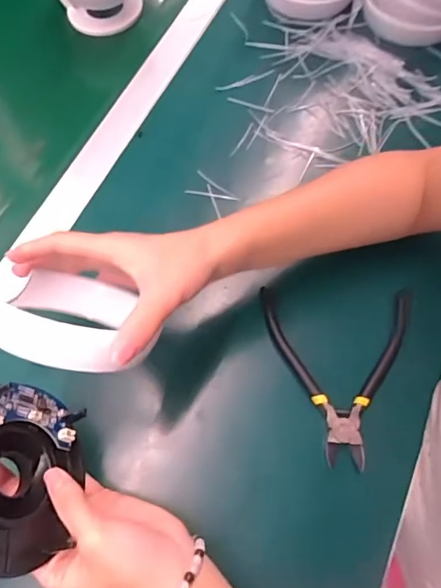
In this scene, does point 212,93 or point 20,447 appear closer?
point 20,447

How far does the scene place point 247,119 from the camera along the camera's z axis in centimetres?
50.3

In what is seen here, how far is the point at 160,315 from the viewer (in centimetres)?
26.9

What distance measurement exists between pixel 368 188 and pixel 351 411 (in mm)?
167

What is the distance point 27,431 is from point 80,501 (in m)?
0.054

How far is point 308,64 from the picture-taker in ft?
1.760

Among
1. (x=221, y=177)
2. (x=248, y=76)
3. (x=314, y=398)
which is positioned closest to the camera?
(x=314, y=398)

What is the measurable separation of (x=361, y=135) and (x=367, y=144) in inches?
0.50

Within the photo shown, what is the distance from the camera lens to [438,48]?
543mm

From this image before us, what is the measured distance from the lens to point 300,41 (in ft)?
1.814

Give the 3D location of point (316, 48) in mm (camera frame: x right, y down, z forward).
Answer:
(106, -281, 547)

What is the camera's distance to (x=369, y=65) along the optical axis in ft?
1.747

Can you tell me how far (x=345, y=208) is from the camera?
1.133ft

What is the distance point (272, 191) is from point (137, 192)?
135mm

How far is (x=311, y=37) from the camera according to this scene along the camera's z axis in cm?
55.6

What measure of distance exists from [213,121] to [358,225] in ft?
0.730

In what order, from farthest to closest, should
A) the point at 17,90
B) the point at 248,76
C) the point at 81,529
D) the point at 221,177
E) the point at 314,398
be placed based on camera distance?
1. the point at 17,90
2. the point at 248,76
3. the point at 221,177
4. the point at 314,398
5. the point at 81,529

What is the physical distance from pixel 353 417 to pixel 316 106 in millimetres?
323

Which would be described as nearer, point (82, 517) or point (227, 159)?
point (82, 517)

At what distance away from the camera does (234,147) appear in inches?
19.30

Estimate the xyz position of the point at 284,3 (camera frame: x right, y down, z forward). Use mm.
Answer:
(72, -338, 554)

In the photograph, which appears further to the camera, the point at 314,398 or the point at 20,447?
the point at 314,398

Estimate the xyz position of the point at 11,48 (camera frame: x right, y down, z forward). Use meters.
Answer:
(-0.407, -0.476, 0.864)
